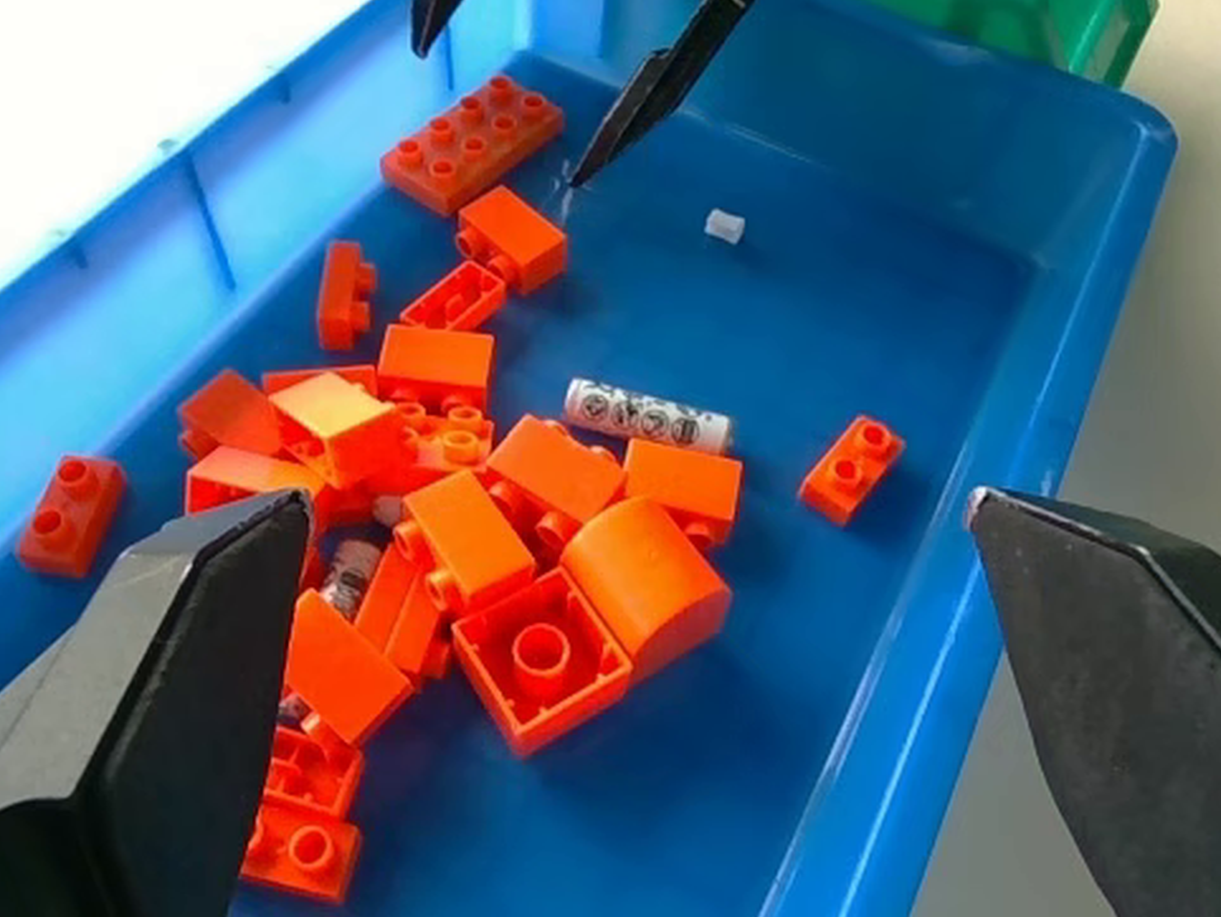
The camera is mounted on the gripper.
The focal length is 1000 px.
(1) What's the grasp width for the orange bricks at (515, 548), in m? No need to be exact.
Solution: 0.02 m
